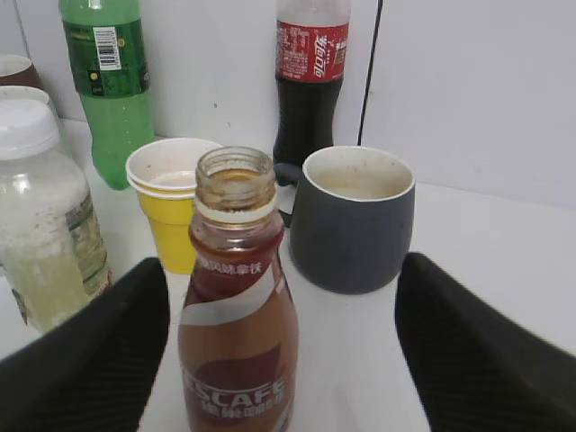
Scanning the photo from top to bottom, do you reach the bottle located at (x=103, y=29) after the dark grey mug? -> No.
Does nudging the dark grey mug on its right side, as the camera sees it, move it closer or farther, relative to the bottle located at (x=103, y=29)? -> Closer.
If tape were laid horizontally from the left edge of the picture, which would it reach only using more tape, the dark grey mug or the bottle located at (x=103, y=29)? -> The dark grey mug.
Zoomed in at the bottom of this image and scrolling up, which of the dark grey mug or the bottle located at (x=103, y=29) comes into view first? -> The dark grey mug.
